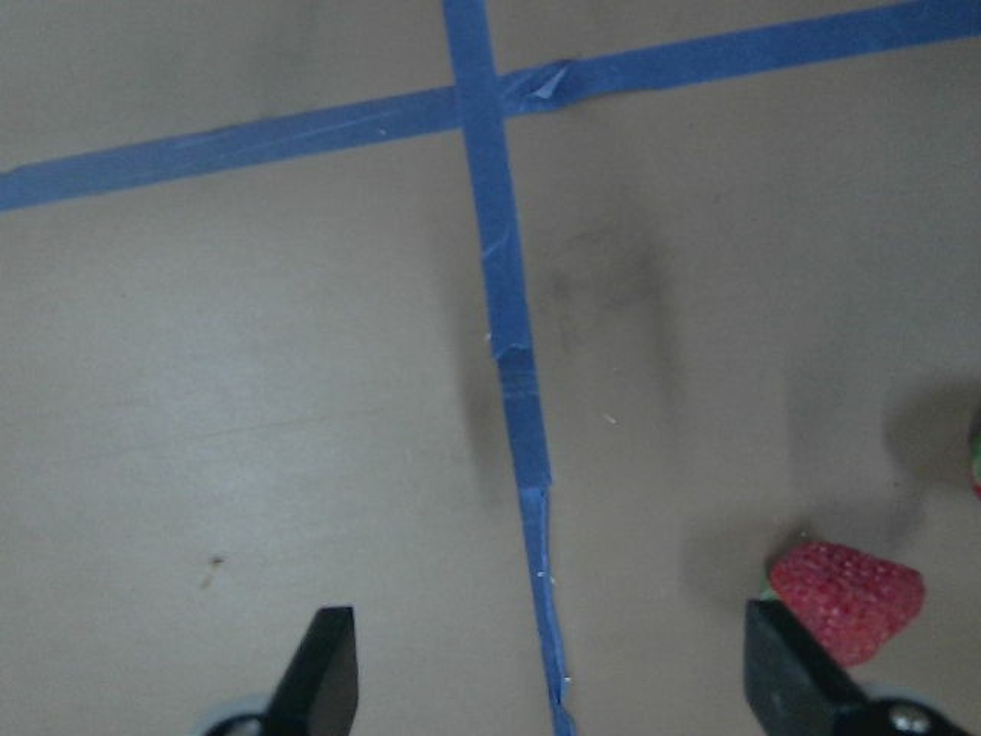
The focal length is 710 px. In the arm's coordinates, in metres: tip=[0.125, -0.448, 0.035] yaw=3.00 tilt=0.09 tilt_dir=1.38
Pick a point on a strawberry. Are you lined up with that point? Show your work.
Strawberry: at (853, 598)
Going straight down, the gripper lands at: (537, 547)
Error right in the image ≈ 0.077 m
Error up in the image ≈ -0.004 m
Image right, in the arm's axes = (cos(yaw), sin(yaw)) = (cos(3.00), sin(3.00)) = (-0.990, 0.141)
Image up, in the arm's axes = (-sin(yaw), cos(yaw)) = (-0.141, -0.990)
Move = error right · image right + error up · image up = 0.077 · (-0.990, 0.141) + (-0.004) · (-0.141, -0.990) = (-0.076, 0.015) m
Target = tip + move = (0.125, -0.448) + (-0.076, 0.015) = (0.049, -0.433) m
Distance to move = √((-0.076)² + 0.015²) = 0.077 m
Lined up (within 0.02 m)? 0.077 ≥ 0.02, so no
